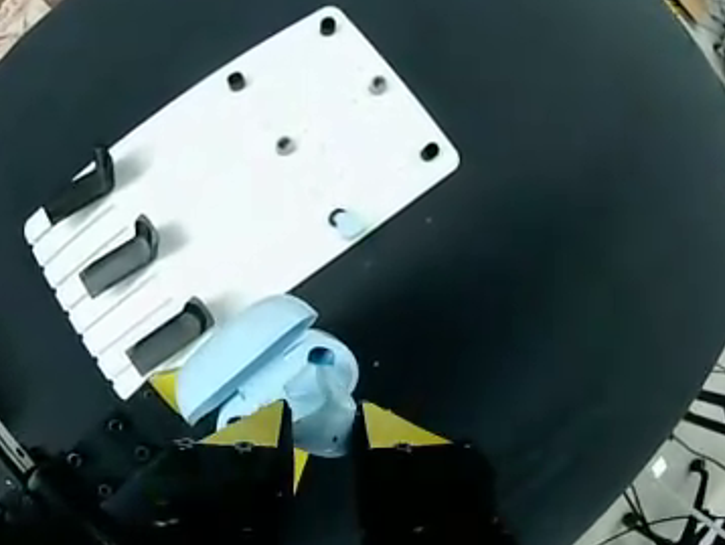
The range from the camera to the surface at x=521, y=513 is 31 centimetres.
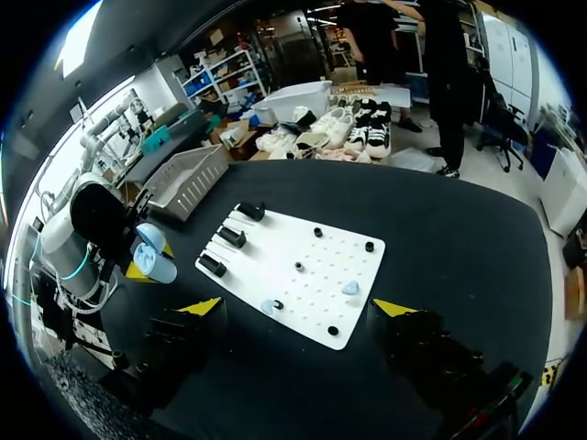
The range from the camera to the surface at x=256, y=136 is 177 centimetres.
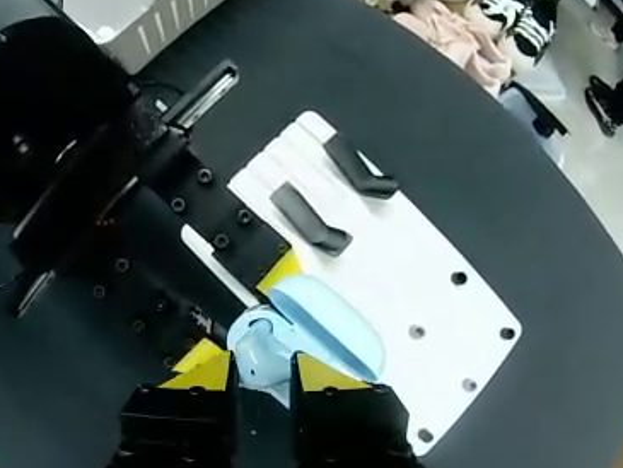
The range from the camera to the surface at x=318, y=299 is 11 centimetres.
